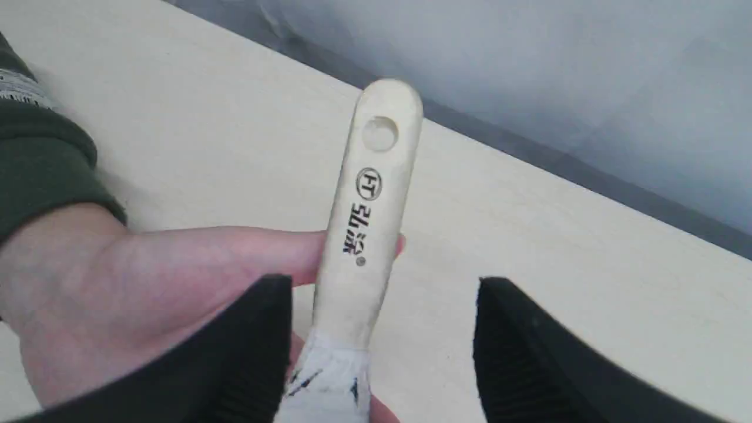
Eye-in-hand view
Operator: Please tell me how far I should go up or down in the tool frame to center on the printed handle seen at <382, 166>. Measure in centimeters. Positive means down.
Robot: -2.8
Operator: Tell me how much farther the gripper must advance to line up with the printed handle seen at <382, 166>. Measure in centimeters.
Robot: 2.3
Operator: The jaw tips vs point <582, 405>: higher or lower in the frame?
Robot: higher
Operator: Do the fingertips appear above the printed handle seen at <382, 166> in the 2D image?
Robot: no
